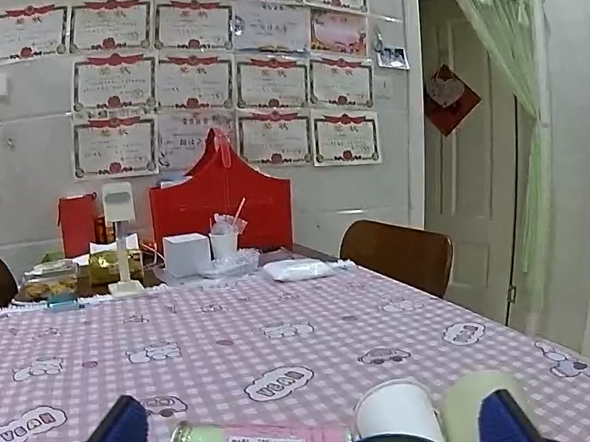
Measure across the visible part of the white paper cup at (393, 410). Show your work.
True span: about 6.9 cm
Opposite edges: (355, 406), (437, 415)
Span in pixels = sqrt((437 - 355)^2 + (415 - 406)^2) = 82 px
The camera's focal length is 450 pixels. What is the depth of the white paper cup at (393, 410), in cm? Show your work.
Depth = focal length * true span / span in pixels = 450 * 6.9 / 82 = 37.9 cm
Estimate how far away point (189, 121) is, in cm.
135.4
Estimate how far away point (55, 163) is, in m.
1.200
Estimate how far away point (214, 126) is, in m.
1.395
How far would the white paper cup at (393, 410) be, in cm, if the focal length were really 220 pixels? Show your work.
Depth = focal length * true span / span in pixels = 220 * 6.9 / 82 = 18.5 cm
